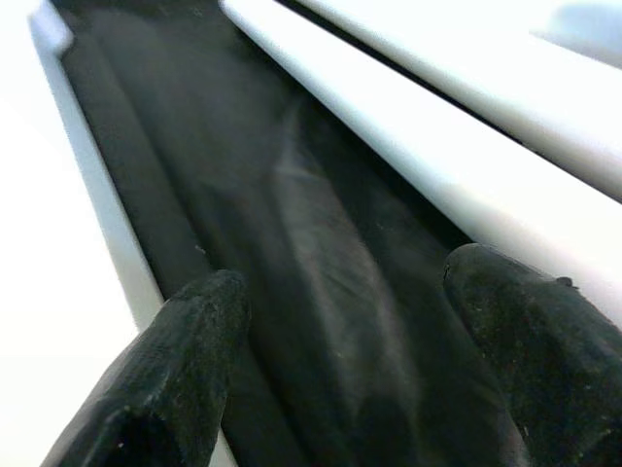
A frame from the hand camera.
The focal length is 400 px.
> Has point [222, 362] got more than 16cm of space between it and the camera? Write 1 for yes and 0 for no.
0
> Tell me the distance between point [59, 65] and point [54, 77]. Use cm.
2.6cm
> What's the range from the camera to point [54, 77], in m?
0.242m
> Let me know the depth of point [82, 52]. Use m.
0.269m
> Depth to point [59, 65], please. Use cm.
26.1cm
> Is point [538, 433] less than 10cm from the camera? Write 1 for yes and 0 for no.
1
